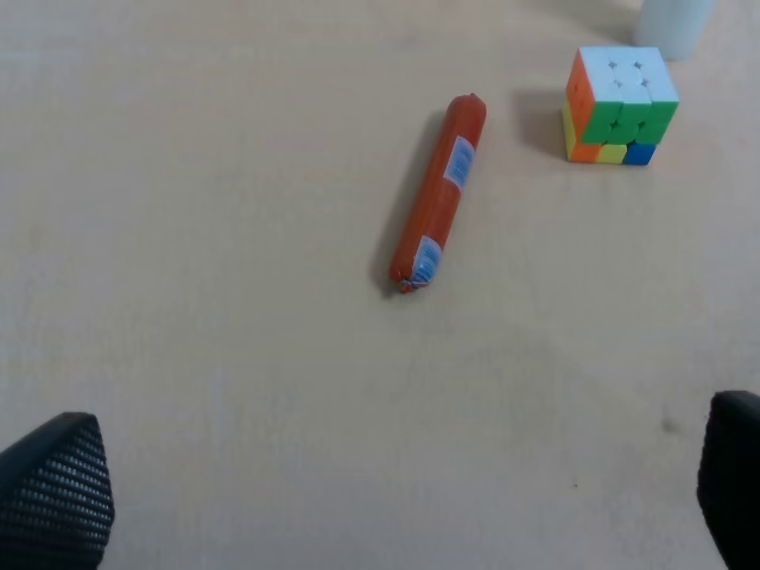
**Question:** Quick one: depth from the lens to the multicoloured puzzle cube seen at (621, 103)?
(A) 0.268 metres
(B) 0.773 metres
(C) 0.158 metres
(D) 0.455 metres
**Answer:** (D) 0.455 metres

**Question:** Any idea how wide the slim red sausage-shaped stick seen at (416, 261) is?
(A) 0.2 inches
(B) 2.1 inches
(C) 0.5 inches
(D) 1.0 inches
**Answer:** (D) 1.0 inches

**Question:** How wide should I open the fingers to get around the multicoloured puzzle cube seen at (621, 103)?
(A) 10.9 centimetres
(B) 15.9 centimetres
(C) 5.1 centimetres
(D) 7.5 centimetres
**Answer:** (D) 7.5 centimetres

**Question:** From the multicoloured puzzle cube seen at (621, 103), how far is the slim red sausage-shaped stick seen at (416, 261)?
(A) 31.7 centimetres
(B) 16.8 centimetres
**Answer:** (B) 16.8 centimetres

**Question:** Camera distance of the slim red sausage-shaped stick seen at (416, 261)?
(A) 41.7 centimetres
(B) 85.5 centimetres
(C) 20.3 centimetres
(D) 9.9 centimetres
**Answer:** (A) 41.7 centimetres

